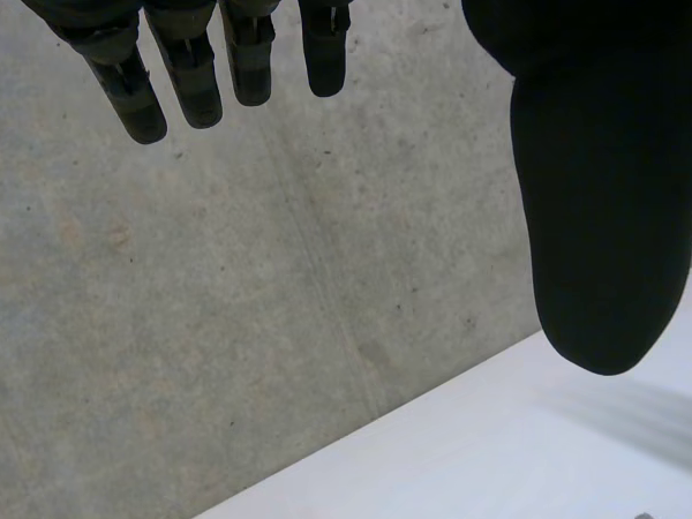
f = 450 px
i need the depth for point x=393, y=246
~29.1 inches
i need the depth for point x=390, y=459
~24.1 inches
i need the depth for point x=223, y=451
~25.9 inches
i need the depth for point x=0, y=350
~22.5 inches
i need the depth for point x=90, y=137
~23.6 inches
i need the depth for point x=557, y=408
~23.0 inches
